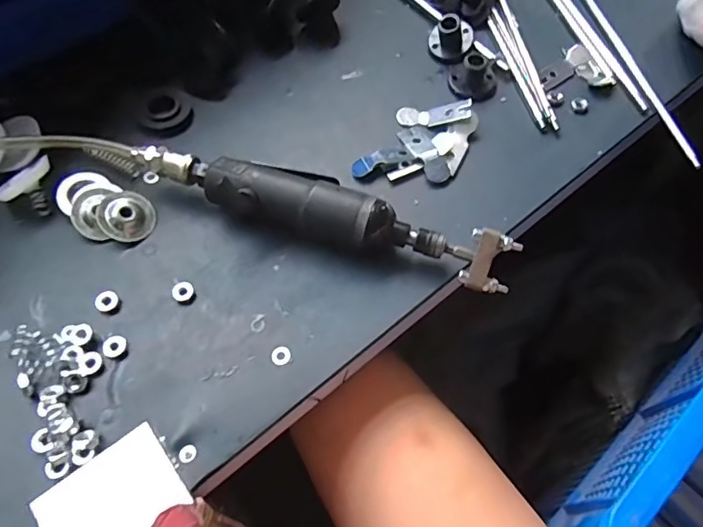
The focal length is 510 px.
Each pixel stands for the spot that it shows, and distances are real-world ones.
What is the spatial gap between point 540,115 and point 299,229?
0.234 m

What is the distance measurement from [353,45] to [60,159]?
0.275 meters

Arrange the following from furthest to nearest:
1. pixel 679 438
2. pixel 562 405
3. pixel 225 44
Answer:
pixel 562 405 → pixel 225 44 → pixel 679 438

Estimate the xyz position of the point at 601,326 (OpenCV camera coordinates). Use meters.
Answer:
(0.348, 0.088, 0.679)

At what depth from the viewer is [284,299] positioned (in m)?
0.366

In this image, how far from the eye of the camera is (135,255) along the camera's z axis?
38.7cm

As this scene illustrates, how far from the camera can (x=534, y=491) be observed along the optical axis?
65.5 cm

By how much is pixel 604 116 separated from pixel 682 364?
36.2 cm

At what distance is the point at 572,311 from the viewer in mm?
691

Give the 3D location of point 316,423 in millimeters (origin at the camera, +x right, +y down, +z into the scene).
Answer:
(-26, 123, 385)

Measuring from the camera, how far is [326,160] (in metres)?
0.427

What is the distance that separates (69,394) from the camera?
1.093ft

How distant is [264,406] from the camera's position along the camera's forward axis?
32.8cm

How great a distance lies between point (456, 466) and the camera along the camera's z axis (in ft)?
1.202

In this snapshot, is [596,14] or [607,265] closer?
[596,14]

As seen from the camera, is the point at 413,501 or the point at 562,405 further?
the point at 562,405

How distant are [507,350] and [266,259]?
1.503 ft

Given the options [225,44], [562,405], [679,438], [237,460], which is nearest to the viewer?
[237,460]

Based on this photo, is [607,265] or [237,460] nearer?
[237,460]

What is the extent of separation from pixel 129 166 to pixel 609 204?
23.22 inches

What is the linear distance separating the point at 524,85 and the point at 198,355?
0.356m

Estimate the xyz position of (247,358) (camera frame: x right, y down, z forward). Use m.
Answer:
(-0.069, 0.065, 0.345)

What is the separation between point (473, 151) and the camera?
43.0cm
